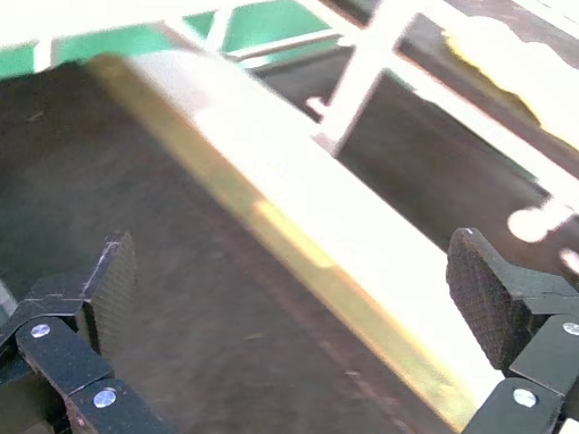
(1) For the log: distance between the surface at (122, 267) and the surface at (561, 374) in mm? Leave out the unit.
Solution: 110
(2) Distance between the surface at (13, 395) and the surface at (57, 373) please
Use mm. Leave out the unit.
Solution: 15
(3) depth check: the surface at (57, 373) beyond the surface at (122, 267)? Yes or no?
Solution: no
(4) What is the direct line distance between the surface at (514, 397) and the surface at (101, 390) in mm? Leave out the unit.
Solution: 71
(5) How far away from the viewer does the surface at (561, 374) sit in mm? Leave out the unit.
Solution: 93
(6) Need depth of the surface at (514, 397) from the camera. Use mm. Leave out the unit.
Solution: 85
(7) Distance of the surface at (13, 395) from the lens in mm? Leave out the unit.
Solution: 95
